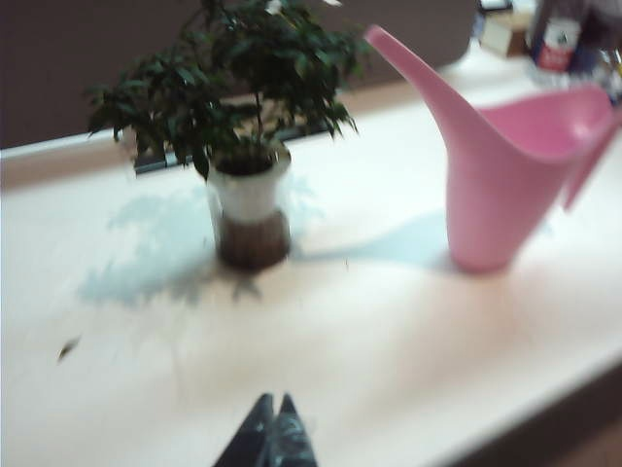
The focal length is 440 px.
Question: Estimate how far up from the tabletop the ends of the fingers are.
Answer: 328 millimetres

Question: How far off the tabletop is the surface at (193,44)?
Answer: 271 millimetres

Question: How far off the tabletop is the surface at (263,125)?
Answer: 189 millimetres

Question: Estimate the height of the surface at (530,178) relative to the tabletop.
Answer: 167 millimetres

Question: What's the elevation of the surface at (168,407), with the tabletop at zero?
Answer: 0 millimetres

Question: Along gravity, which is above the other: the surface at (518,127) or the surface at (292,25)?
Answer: the surface at (292,25)

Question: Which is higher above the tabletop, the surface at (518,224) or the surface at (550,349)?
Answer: the surface at (518,224)

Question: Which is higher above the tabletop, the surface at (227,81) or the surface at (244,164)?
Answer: the surface at (227,81)

